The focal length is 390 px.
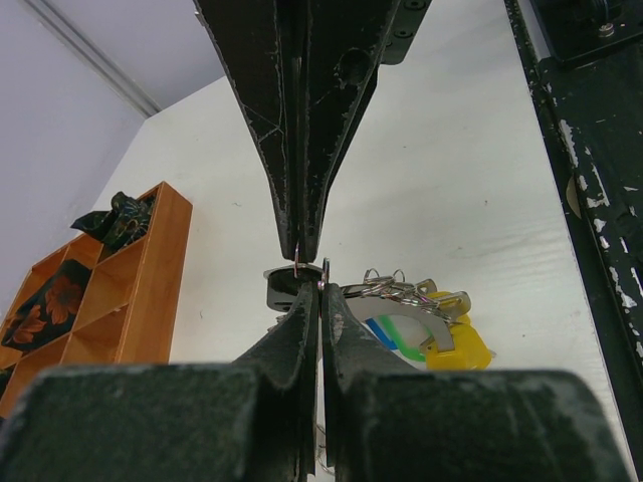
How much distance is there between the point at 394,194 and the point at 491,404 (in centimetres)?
30.1

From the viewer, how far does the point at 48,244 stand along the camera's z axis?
644 millimetres

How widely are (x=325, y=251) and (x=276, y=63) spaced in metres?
0.24

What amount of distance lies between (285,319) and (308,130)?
5.2cm

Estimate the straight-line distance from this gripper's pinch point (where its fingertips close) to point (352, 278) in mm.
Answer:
151

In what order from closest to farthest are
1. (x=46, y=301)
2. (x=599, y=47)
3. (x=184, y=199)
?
(x=599, y=47) < (x=46, y=301) < (x=184, y=199)

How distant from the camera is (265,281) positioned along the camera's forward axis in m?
0.35

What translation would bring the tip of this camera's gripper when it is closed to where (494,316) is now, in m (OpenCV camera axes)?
(0.099, 0.025, 0.077)

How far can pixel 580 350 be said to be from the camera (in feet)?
0.64

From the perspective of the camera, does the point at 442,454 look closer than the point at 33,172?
Yes

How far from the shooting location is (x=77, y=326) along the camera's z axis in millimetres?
382

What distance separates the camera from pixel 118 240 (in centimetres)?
43.0

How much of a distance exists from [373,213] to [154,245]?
0.760 ft

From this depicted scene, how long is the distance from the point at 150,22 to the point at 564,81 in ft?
2.36

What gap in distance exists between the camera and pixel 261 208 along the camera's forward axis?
41.4 centimetres

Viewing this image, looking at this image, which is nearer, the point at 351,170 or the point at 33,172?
the point at 351,170

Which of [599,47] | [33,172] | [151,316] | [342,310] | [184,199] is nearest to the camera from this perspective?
[342,310]

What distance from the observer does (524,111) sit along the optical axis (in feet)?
0.99

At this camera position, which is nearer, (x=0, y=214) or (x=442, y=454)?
(x=442, y=454)

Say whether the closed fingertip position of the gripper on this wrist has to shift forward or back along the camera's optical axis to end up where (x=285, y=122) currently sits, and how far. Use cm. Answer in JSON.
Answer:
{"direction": "back", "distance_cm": 4.1}

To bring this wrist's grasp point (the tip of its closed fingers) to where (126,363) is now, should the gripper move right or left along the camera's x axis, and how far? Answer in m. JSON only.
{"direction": "left", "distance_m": 0.163}

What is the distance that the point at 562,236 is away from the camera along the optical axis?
23.3cm

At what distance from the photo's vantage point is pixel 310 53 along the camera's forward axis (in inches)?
3.67

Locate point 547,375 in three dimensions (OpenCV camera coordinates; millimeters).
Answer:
(19, 12, 33)

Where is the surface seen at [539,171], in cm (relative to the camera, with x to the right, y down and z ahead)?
(14.4, -4.7, 26.5)

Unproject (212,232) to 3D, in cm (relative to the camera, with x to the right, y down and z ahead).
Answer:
(-12.9, -0.9, 43.9)

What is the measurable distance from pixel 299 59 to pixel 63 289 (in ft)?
1.34
